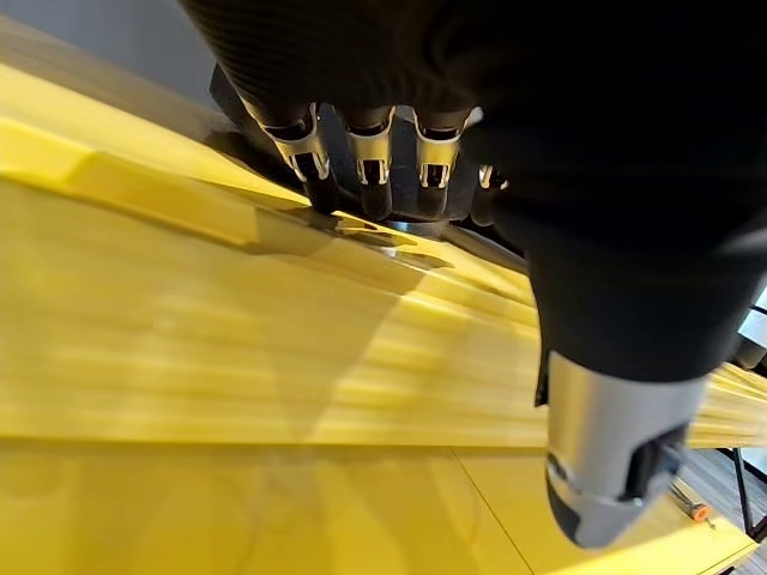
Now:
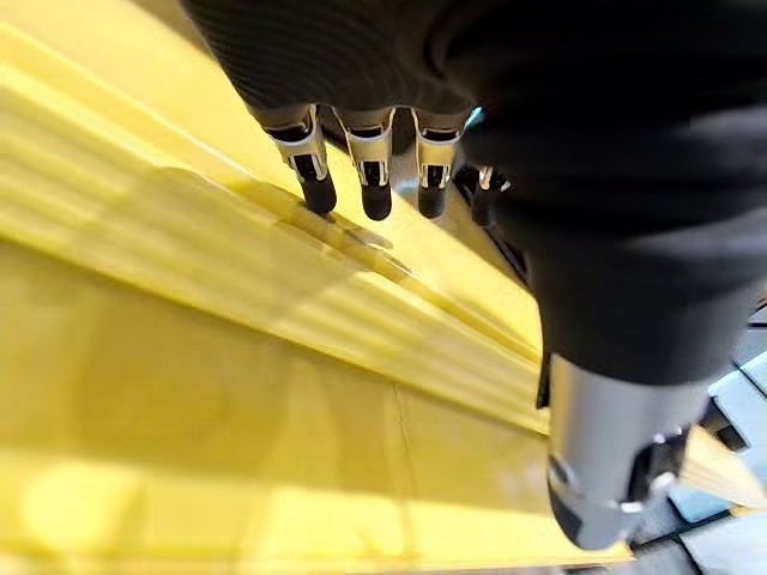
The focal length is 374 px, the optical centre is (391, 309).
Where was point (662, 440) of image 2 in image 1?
on the gripper
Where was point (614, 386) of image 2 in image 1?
on the gripper
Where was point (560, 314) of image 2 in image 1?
on the gripper
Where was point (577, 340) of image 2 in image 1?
on the gripper
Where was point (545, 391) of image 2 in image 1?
on the gripper
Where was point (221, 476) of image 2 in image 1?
out of view
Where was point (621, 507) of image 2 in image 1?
on the gripper
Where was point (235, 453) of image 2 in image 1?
out of view
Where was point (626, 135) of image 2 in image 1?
on the gripper
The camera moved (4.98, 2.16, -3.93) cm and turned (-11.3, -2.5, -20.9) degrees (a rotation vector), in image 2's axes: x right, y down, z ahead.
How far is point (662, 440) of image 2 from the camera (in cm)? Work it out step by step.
Match in image 1: it moves with the camera, so can't triangulate
Depth ≈ 6.5 cm
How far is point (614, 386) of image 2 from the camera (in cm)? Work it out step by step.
Match in image 1: it moves with the camera, so can't triangulate
Depth ≈ 6.2 cm
